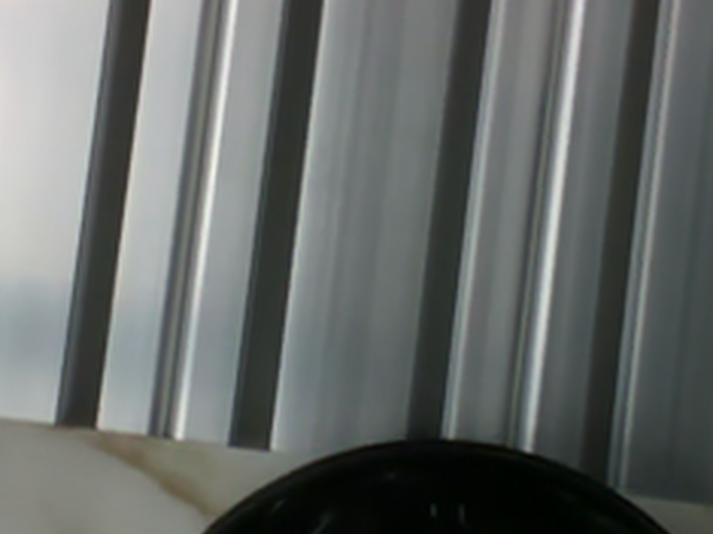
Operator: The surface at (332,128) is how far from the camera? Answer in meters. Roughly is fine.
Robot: Close to 0.32 m.
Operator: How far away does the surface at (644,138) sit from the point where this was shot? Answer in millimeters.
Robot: I'd estimate 321 mm.
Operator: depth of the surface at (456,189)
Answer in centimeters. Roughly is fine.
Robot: About 32 cm from the camera.
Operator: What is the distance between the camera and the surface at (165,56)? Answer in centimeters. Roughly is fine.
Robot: Roughly 32 cm.
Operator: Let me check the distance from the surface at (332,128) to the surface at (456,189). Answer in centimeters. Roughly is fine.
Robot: 3 cm
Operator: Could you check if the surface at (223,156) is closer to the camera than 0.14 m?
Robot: No
